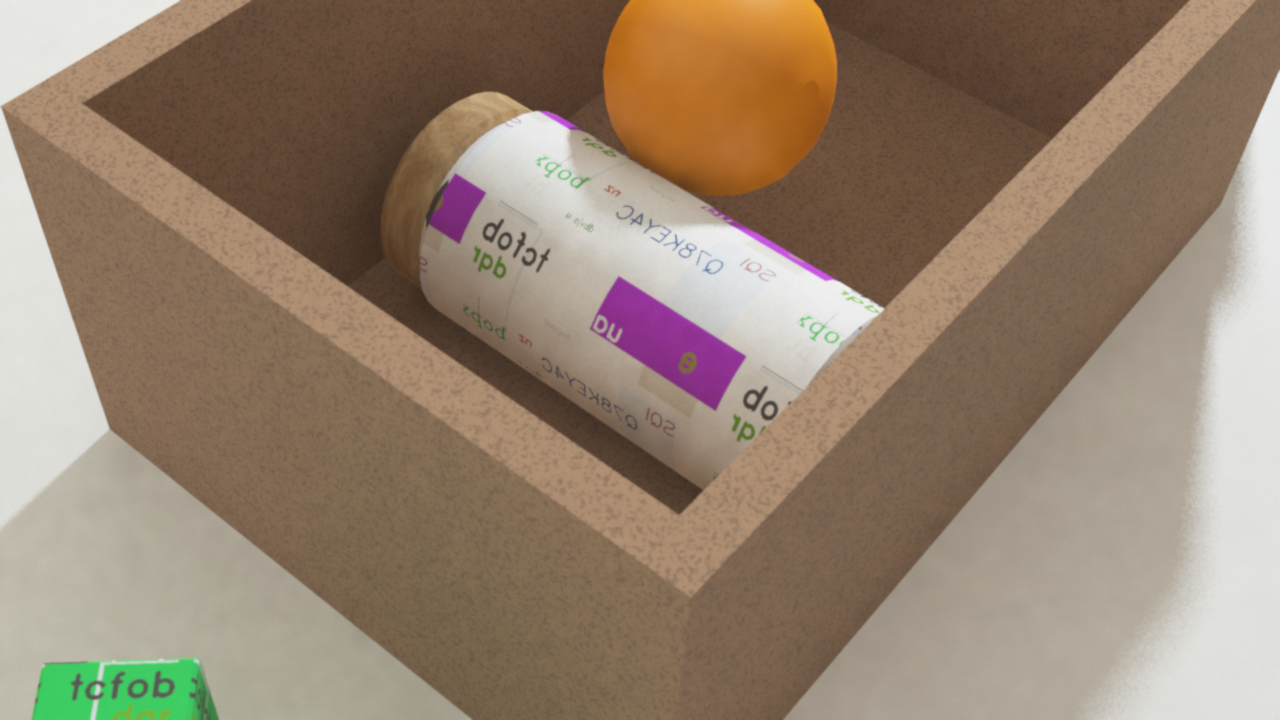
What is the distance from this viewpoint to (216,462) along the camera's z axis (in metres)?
0.418

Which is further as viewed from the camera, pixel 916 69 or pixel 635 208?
pixel 916 69

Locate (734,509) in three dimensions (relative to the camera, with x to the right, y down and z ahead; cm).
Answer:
(1.8, 2.8, 30.6)

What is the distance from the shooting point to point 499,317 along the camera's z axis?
0.440m

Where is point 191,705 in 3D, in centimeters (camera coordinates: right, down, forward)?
(-8.6, 6.6, 31.0)

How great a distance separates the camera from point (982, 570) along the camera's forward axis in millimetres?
443

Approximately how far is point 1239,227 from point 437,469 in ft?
1.049

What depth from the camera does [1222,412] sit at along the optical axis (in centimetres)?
48.3

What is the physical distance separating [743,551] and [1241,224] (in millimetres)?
303

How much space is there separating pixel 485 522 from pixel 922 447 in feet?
0.355

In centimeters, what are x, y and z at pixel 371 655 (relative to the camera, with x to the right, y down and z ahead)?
(-6.9, 7.6, 41.8)

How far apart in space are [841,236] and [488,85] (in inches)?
4.78

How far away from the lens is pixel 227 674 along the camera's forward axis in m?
0.413

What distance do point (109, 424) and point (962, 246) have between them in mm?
248

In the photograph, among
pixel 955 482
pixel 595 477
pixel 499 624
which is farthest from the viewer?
pixel 955 482

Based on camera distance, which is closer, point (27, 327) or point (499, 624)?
point (499, 624)

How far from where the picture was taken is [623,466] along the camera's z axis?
0.457 m

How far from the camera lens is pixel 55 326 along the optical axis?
485 mm

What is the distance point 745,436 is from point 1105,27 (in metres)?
0.206

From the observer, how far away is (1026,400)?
449mm

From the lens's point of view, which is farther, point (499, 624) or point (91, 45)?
point (91, 45)

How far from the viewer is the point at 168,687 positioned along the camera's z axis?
311mm

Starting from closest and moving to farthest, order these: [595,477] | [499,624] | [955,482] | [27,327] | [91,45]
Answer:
[595,477] → [499,624] → [955,482] → [27,327] → [91,45]
